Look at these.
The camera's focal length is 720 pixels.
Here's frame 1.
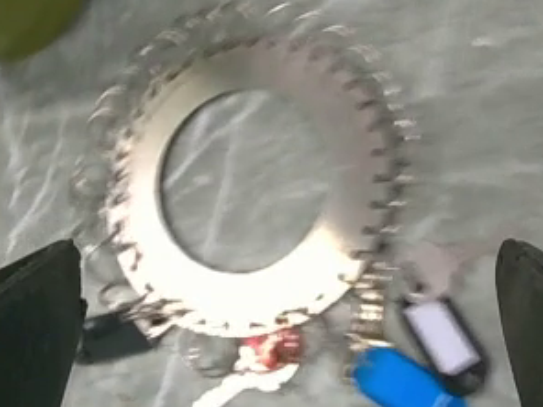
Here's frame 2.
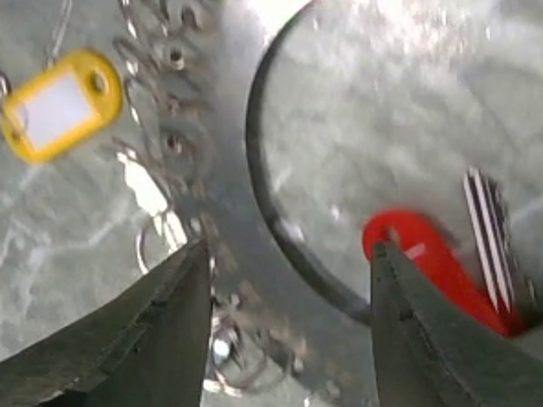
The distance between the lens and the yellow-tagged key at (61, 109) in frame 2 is 20.5 centimeters.
